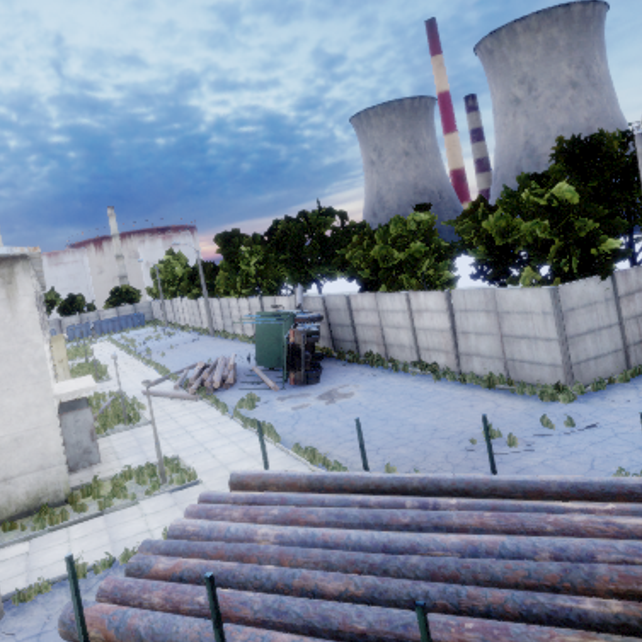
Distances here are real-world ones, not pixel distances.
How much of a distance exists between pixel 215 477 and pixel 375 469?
16.5 ft

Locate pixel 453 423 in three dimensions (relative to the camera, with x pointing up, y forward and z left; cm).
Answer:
(-329, 1927, -428)

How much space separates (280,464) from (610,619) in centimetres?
1437

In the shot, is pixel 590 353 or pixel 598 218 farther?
pixel 598 218

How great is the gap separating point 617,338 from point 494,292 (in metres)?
4.45

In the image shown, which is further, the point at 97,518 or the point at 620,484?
the point at 97,518

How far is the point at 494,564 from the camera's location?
15.5 ft

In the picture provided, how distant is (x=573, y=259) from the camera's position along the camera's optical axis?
21852mm

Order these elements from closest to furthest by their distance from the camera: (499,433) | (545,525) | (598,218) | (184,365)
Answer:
(545,525) → (499,433) → (598,218) → (184,365)

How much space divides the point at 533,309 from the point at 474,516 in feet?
55.9

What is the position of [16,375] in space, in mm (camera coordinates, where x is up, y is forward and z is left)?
(-1658, 16058, 9455)

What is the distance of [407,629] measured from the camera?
4.18 meters

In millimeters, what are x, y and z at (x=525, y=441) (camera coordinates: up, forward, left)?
(-3307, 16660, -5643)

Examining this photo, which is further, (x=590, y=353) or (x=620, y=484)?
(x=590, y=353)

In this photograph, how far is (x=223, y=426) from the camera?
22903 millimetres

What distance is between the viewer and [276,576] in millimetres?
5050

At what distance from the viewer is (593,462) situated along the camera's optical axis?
49.1 ft

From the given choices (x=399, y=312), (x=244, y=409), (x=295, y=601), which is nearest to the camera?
(x=295, y=601)

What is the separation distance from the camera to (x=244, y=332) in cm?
5069

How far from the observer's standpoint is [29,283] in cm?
1611

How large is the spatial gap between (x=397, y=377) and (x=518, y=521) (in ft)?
70.4

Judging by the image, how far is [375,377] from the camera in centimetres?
2736

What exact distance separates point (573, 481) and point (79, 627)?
4.77 metres
